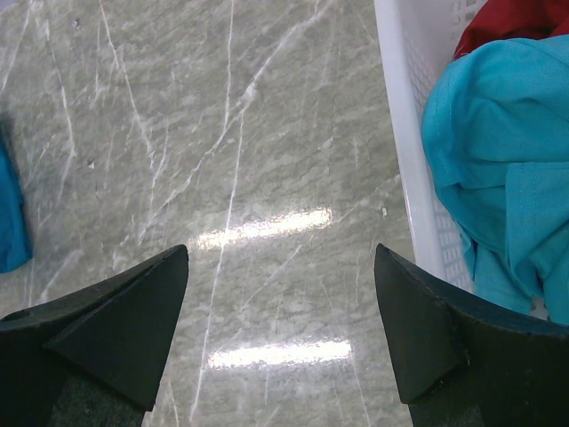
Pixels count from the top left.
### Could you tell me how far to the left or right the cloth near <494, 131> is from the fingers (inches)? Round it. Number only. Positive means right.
5

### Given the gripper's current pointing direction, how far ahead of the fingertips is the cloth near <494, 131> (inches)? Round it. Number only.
4

